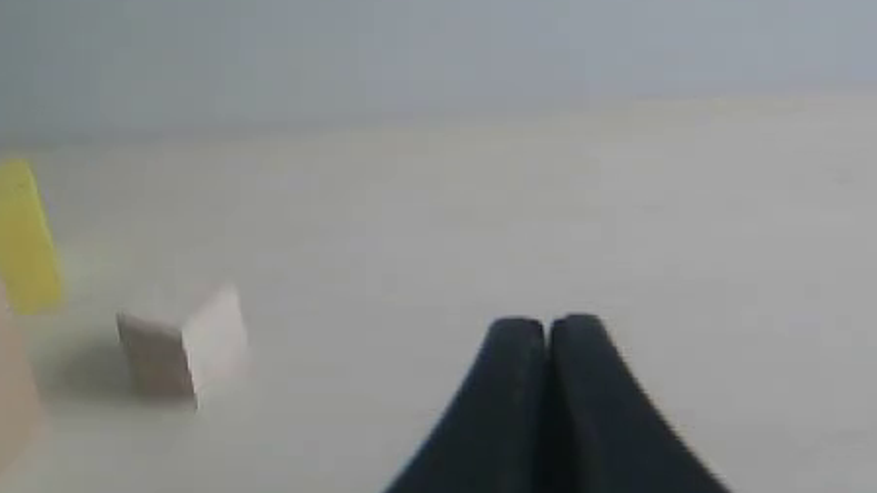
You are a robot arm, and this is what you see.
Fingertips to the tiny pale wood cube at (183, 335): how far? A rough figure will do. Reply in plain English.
The gap is 14in.
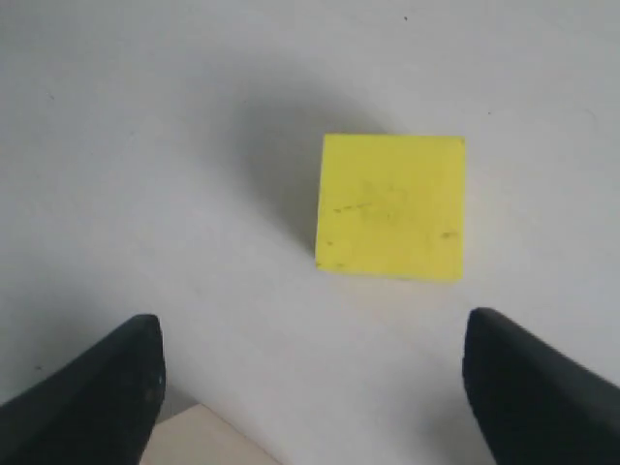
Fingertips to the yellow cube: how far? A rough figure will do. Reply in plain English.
The gap is 4in.
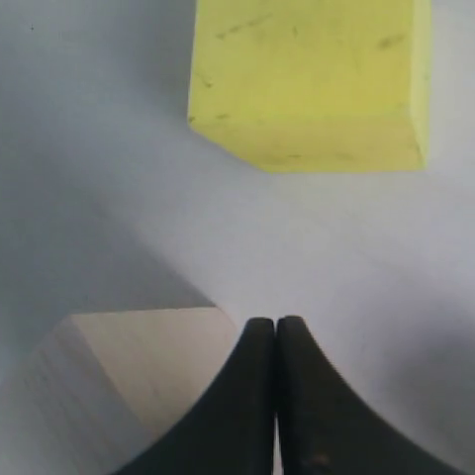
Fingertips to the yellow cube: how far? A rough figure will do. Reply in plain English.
The gap is 3in.
